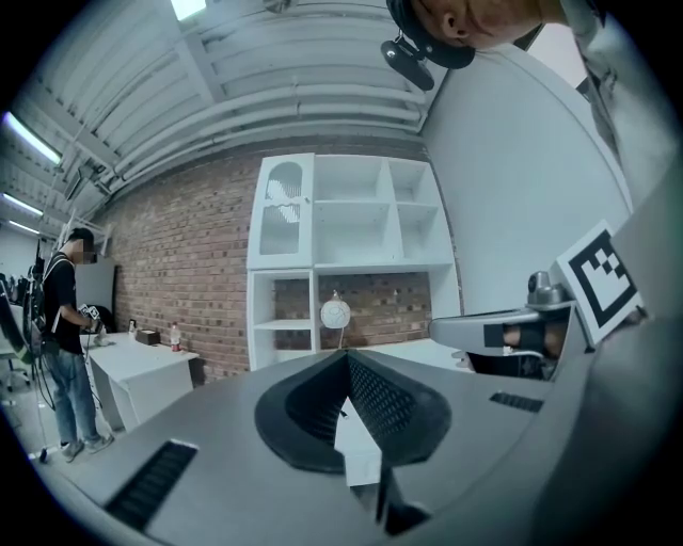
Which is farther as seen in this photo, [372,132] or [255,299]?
[372,132]

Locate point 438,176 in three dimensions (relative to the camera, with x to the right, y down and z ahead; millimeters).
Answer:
(826, -819, 1175)

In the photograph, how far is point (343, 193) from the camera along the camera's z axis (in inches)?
39.88

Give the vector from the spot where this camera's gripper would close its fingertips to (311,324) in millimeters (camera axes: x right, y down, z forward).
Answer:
(-142, 174, 536)

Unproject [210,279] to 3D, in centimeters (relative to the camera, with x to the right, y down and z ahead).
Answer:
(-92.4, 6.8, 94.2)

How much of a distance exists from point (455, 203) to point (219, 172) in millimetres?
1984

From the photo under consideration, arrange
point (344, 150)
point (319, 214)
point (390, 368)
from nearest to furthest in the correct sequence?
point (390, 368) → point (319, 214) → point (344, 150)

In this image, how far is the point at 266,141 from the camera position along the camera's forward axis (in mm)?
1169

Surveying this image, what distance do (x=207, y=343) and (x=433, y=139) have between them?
2.465 metres

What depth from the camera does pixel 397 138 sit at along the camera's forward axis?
1.251m

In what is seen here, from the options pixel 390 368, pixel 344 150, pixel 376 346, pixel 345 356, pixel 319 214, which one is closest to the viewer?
pixel 390 368

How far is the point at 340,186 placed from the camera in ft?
3.347

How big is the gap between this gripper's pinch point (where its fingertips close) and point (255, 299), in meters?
0.692

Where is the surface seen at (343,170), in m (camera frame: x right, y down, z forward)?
(-0.001, -0.612, 0.893)

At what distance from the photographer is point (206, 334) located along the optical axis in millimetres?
875

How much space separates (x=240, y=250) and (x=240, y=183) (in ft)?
1.884

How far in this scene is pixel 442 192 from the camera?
3.808 ft

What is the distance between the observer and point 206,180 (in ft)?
3.511

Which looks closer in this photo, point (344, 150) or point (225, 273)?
point (225, 273)

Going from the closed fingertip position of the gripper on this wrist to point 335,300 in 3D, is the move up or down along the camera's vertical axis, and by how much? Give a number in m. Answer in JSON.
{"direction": "down", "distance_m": 0.079}

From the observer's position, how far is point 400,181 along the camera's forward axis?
3.197ft

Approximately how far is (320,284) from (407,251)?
57.5 centimetres

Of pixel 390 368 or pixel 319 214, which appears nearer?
pixel 390 368

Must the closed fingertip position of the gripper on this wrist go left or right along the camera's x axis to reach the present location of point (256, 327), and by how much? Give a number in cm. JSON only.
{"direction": "left", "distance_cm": 38.2}

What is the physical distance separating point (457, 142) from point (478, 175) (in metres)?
0.359

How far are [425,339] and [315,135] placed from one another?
1.833 meters

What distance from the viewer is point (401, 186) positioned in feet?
3.337
